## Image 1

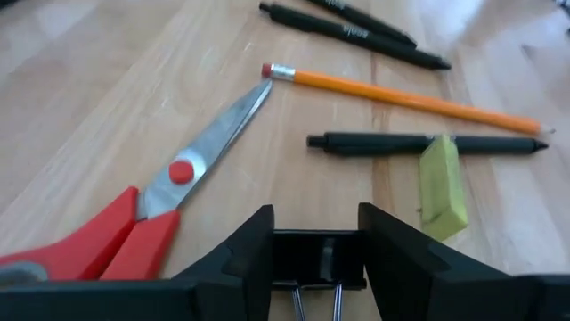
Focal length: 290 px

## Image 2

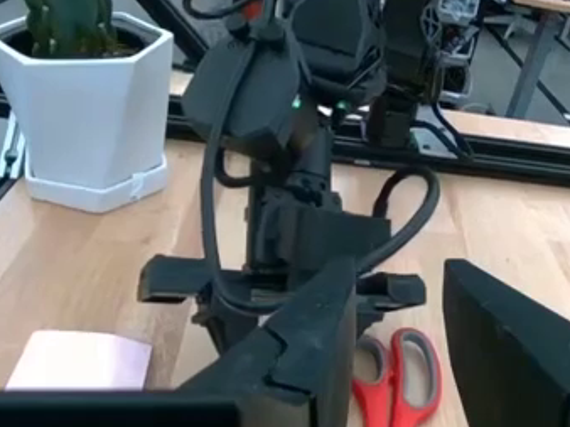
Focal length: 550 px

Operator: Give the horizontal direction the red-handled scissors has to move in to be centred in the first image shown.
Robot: right
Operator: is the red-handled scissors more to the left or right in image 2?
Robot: right
